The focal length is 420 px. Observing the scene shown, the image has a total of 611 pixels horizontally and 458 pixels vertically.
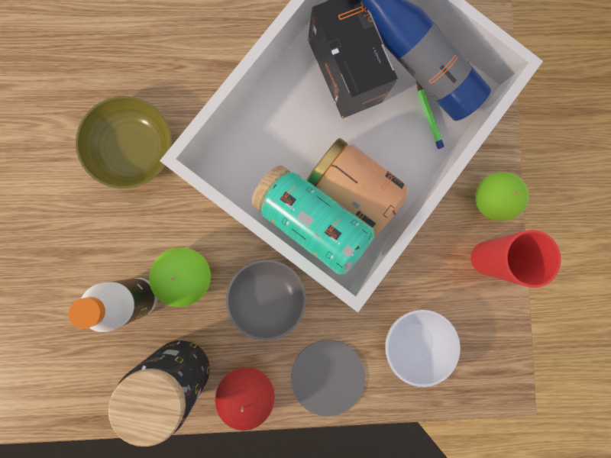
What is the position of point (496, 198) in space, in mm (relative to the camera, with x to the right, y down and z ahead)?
(248, -39, 551)

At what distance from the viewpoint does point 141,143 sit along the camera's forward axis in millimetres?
580

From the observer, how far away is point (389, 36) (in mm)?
519

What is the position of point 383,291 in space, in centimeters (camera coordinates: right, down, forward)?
(10.8, 8.8, 59.1)

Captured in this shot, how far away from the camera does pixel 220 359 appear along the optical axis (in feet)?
1.876

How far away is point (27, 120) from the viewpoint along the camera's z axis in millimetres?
576

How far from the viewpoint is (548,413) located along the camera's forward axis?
1518 mm

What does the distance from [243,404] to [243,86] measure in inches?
15.55

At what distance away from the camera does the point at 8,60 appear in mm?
580

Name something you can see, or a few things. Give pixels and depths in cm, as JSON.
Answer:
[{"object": "pencil", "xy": [430, 117], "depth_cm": 59.8}, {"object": "bowl", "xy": [123, 142], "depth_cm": 57.8}, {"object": "jar", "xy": [159, 394], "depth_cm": 42.0}]

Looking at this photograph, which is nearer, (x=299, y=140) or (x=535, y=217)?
(x=299, y=140)

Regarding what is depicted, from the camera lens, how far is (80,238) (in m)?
0.571

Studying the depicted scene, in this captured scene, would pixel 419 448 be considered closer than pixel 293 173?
No

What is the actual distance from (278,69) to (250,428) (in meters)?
0.475

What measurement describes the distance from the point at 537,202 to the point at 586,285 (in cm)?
35.0

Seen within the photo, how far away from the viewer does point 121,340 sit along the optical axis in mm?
566

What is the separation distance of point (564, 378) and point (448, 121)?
136.3cm

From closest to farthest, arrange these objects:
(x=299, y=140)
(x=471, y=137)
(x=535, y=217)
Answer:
(x=471, y=137) < (x=299, y=140) < (x=535, y=217)
